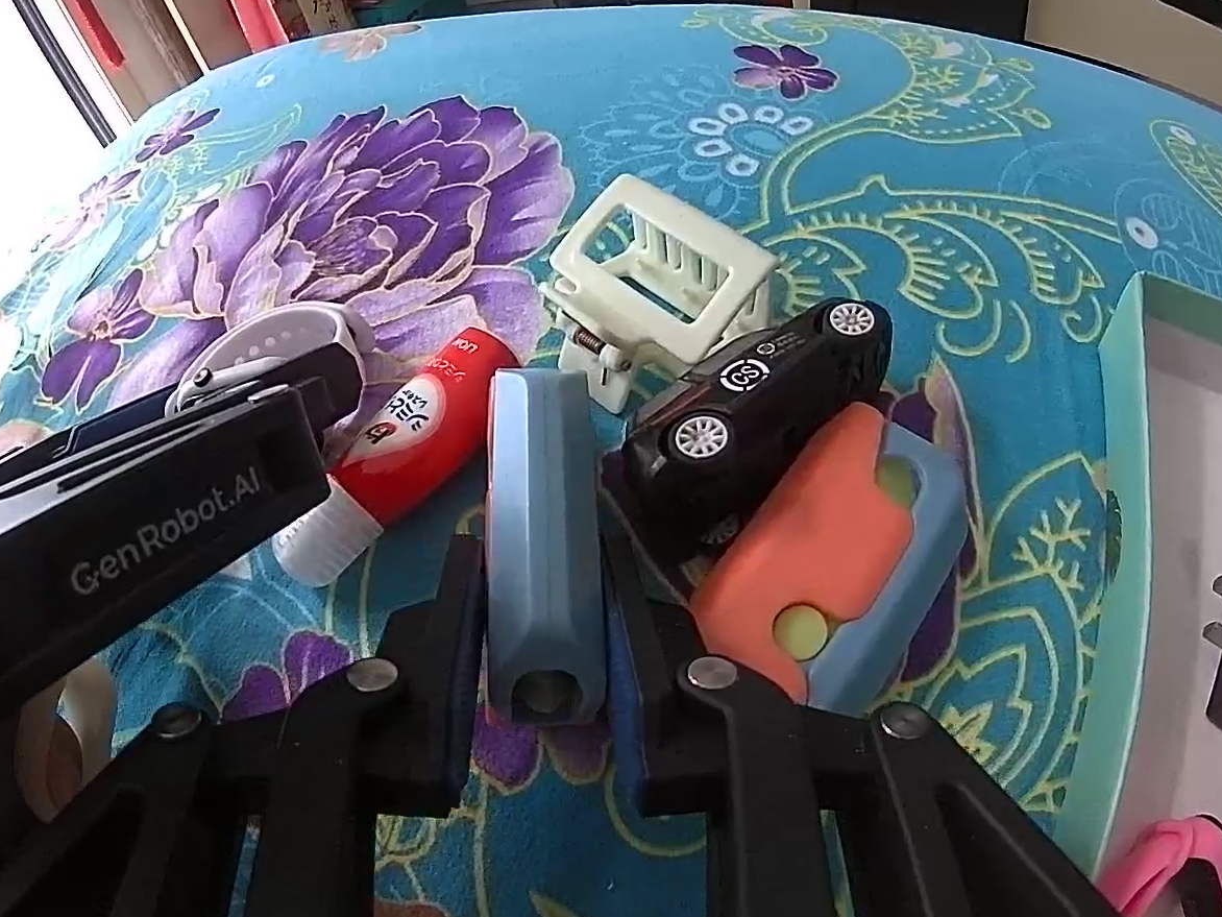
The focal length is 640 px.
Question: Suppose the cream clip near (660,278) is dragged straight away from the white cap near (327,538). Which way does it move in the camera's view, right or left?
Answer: Right

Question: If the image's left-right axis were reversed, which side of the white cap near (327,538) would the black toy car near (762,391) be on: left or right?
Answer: Left

